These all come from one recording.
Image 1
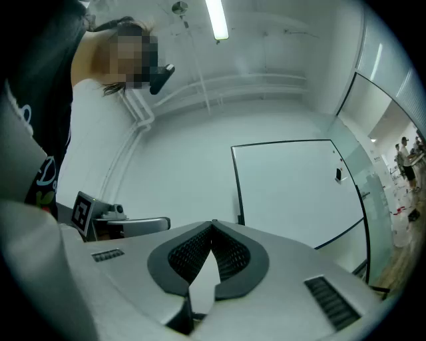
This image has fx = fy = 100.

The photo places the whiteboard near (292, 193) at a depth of 0.52 m.
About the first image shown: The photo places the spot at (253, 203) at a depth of 0.55 m.
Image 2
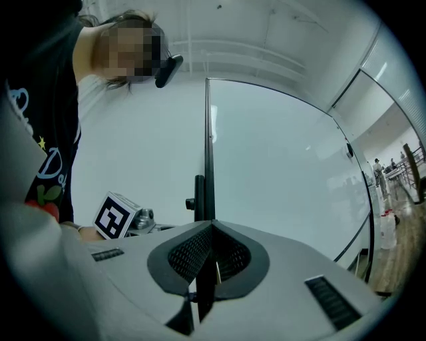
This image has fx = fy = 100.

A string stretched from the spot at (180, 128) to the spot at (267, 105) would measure 0.66 m.
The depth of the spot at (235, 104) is 0.32 m.
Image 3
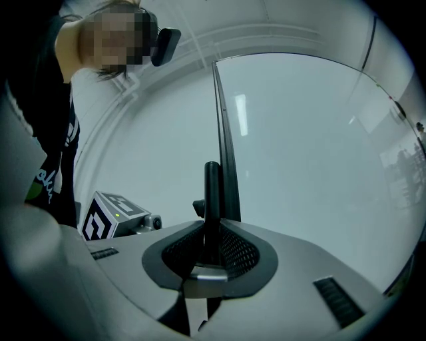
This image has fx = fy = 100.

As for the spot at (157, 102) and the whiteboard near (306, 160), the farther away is the spot at (157, 102).
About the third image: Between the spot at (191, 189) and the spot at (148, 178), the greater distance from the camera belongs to the spot at (148, 178).
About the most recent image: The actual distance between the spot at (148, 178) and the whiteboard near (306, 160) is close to 0.99 m.
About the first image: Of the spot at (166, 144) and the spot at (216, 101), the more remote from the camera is the spot at (216, 101).
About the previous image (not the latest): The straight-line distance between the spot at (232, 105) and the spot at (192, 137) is 0.48 m.
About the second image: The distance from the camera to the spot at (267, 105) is 0.35 m.
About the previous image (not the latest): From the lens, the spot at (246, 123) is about 0.29 m away.
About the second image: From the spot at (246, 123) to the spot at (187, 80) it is 1.48 m.
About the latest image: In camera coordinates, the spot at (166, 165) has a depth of 0.68 m.
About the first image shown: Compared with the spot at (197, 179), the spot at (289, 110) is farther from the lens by 0.26 m.
